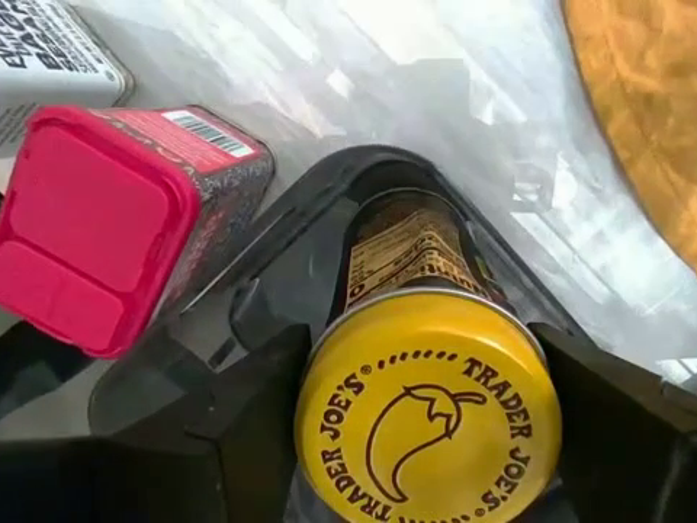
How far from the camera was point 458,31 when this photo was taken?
0.175 meters

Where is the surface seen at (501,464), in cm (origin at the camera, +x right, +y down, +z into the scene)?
(2.7, 3.6, 8.2)

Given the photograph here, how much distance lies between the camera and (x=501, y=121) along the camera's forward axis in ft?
0.602

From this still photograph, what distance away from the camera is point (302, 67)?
188 millimetres

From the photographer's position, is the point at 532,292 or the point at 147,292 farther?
the point at 532,292

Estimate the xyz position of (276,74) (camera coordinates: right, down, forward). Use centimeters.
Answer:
(-2.8, -7.4, 19.0)

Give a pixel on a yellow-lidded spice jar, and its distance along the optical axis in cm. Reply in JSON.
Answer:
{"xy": [424, 422], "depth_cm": 8.1}

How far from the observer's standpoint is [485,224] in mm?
199

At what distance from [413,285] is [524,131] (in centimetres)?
12.3

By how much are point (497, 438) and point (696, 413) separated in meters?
0.031

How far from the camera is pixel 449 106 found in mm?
185

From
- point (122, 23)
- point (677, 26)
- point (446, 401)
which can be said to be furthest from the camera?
point (122, 23)

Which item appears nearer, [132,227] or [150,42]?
[132,227]

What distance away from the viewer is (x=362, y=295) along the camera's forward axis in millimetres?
99

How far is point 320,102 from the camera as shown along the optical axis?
19.1 centimetres

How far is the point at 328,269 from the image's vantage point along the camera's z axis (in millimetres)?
199

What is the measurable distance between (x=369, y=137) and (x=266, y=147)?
4.3cm
